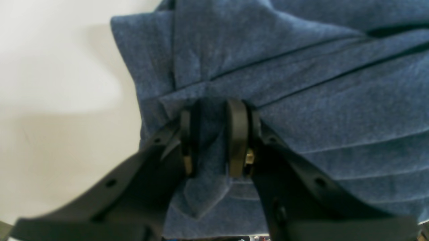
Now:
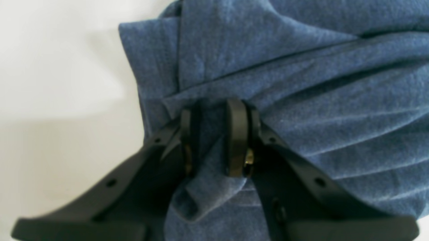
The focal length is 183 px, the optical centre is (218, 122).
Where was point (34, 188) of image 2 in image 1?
[31, 96]
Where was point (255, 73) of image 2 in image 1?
moved
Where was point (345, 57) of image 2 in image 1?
moved
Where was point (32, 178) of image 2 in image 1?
[29, 84]
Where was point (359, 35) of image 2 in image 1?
moved
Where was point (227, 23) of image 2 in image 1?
moved
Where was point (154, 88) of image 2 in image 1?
moved
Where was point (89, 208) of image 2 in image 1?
on the gripper
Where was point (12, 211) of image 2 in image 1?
[13, 122]
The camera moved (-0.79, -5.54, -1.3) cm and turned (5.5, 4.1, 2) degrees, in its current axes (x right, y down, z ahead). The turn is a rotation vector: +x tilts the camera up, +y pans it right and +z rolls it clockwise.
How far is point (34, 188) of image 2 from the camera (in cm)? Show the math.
In image 1: (31, 96)
Lens distortion: too large to triangulate
Depth ~ 14.3 cm
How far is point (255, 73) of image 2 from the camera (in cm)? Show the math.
In image 1: it moved, so can't triangulate
Depth ~ 10.7 cm
